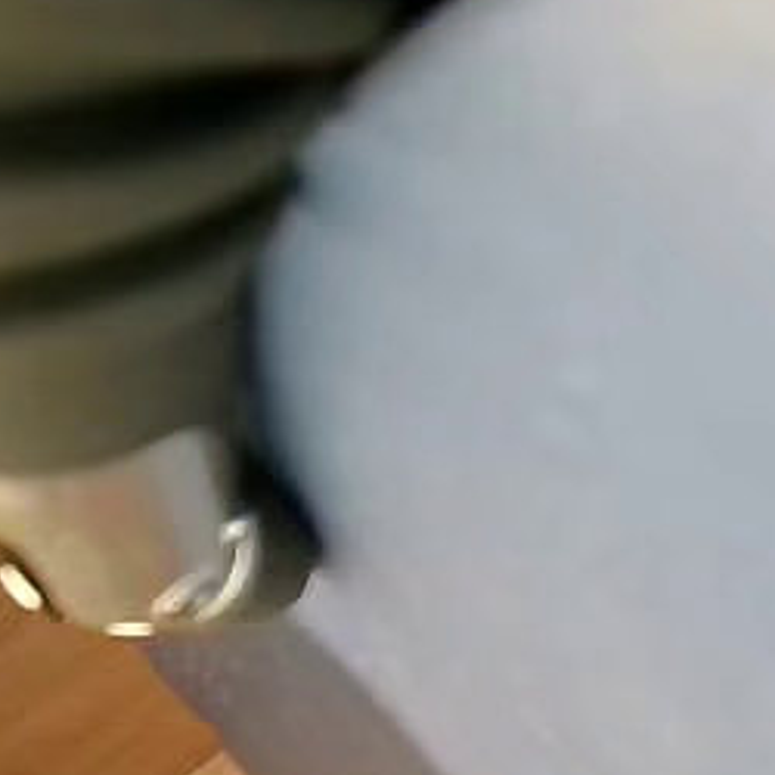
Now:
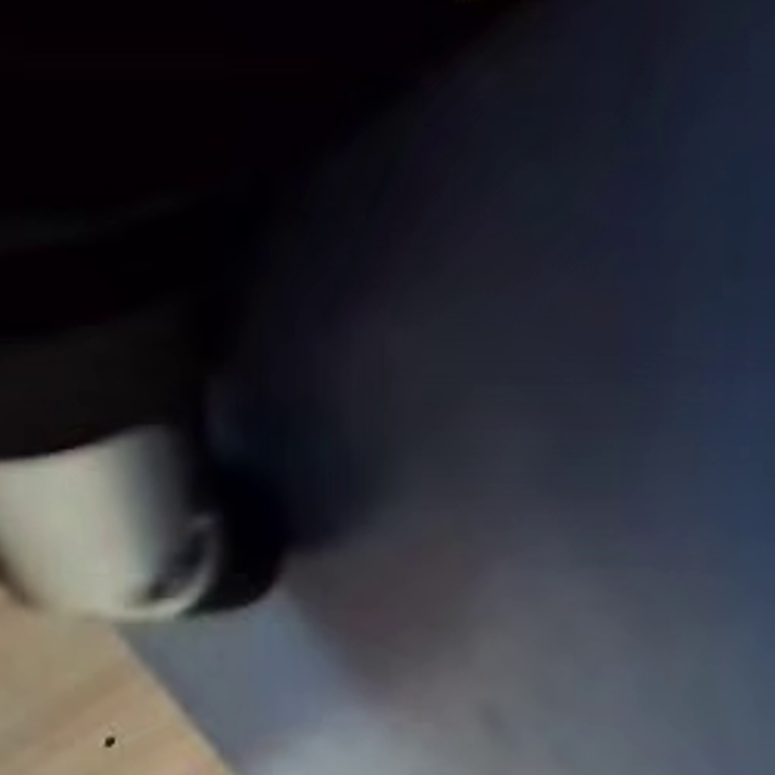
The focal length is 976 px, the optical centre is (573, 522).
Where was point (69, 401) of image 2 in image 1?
on the gripper
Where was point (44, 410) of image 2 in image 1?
on the gripper
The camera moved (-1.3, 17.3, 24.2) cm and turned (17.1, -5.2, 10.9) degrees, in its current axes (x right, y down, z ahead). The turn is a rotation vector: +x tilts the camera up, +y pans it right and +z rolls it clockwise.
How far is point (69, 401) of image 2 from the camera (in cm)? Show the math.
In image 1: it moves with the camera, so can't triangulate
Depth ≈ 8.1 cm
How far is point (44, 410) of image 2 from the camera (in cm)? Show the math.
In image 1: it moves with the camera, so can't triangulate
Depth ≈ 8.1 cm
